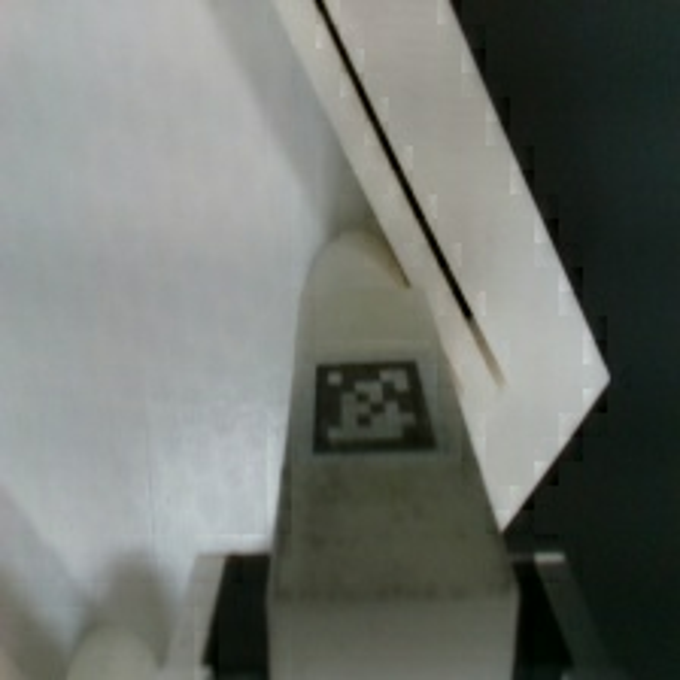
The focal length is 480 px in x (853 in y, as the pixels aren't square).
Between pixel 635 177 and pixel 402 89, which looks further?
pixel 635 177

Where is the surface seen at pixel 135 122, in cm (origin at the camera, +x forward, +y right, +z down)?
(13.0, -5.7, -3.2)

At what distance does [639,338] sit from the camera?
0.151 m

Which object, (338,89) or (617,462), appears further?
(617,462)

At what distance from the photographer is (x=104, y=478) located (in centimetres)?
15.1

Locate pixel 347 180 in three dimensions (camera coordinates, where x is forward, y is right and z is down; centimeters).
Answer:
(13.5, 0.1, -2.4)

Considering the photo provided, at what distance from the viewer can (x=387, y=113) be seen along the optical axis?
107mm

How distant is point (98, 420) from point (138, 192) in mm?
43

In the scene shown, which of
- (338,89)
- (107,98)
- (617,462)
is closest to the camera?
(338,89)

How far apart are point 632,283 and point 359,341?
0.103m

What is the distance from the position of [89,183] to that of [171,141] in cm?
2.4

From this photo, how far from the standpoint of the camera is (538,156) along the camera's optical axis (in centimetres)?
13.8

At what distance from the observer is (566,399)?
0.407ft

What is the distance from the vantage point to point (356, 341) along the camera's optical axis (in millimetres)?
90

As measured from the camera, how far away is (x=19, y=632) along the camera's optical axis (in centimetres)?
16.1

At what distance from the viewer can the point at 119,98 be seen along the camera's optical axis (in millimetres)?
129

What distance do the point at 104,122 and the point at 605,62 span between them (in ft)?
0.452

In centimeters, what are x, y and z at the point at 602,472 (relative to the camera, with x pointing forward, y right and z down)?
(16.0, 8.5, 2.6)

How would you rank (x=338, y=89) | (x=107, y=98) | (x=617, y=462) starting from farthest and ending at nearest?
(x=617, y=462) > (x=107, y=98) > (x=338, y=89)

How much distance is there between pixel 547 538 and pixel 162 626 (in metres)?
0.132

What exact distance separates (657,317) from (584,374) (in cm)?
4.6

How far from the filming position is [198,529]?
0.156 m

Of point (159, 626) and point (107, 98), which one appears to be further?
point (159, 626)
